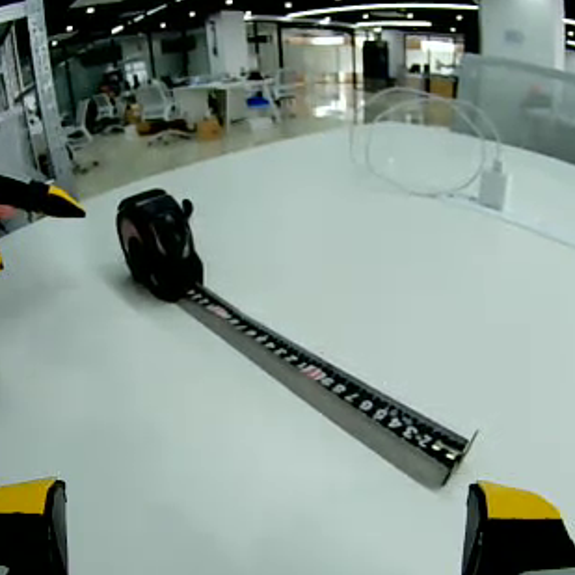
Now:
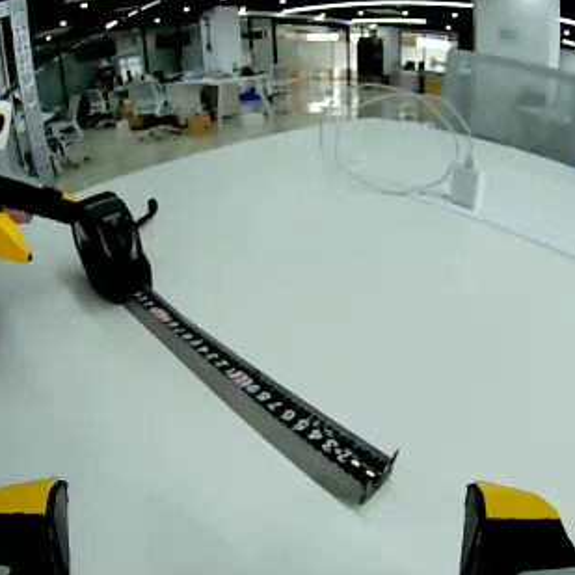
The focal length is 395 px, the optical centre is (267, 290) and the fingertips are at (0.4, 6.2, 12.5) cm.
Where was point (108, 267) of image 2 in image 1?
[161, 264]
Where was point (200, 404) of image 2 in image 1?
[266, 398]
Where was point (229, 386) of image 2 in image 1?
[302, 379]
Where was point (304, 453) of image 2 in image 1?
[383, 440]
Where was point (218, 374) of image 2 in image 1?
[289, 369]
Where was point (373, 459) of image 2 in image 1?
[453, 443]
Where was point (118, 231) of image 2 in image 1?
[172, 228]
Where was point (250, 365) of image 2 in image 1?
[321, 360]
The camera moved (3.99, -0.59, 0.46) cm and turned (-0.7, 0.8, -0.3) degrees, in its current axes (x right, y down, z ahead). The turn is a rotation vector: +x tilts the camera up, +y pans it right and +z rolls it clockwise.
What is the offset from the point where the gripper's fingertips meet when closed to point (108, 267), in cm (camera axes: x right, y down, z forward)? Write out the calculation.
In image 1: (161, 264)
Lens distortion: too large to triangulate
Depth by eye ≈ 31.0 cm
Right of the camera ≈ -13.2 cm
Down from the camera ≈ -2.0 cm
From the fingertips = (right, down, depth) − fingertips = (-13.2, -2.0, 31.0) − (0.4, 6.2, 12.5) = (-13.6, -8.2, 18.5) cm
Between the fingers? no
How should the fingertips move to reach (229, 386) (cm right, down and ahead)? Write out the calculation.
In image 1: (302, 379)
Lens distortion: small
Without the rotation = (302, 379) rotated by (0.7, -0.8, 0.3) degrees = (296, 374)
Disparity in x = 296 − 229 = 67 px
Pixels from centre = 296 − 267 = 29 px
Depth = (focal length × move right − pixels from centre × move ahead) / disparity = (395 × 3.99 − 29 × 0.46) / 67 = (1576.05 − 13.34) / 67 = 1562.71 / 67 = 23.3 cm
Right of the camera = (x − centre x) × depth / focal length = (229 − 267) × 23.3 / 395 = -2.2 cm
Down from the camera = (y − centre y) × depth / focal length = (386 − 290) × 23.3 / 395 = 5.7 cm
From the fingertips = (right, down, depth) − fingertips = (-2.2, 5.7, 23.3) − (0.4, 6.2, 12.5) = (-2.6, -0.5, 10.8) cm
Between the fingers? no
